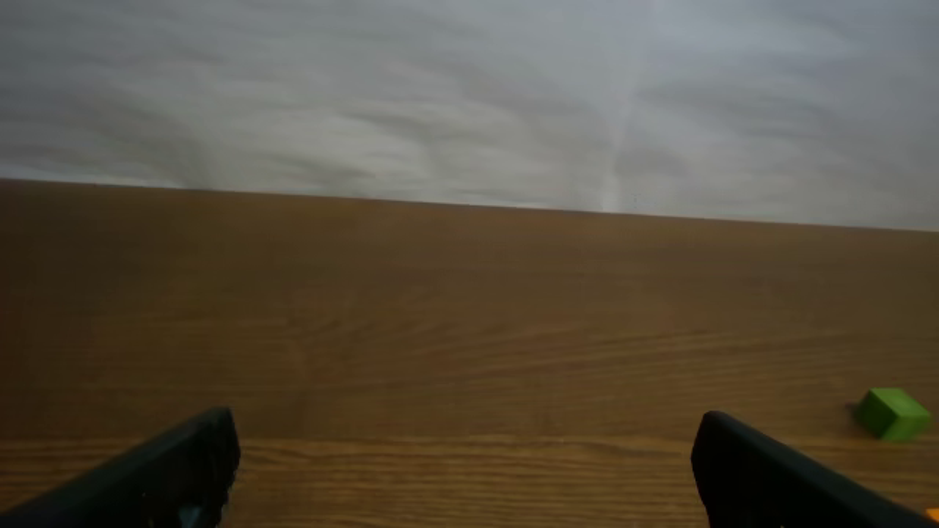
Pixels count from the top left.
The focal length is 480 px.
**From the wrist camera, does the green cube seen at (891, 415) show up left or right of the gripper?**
Looks like right.

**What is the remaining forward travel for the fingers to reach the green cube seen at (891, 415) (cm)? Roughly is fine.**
I'd say 20 centimeters.

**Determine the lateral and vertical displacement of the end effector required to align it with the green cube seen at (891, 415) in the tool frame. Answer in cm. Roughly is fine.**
Go 29 centimeters to the right and 17 centimeters down.

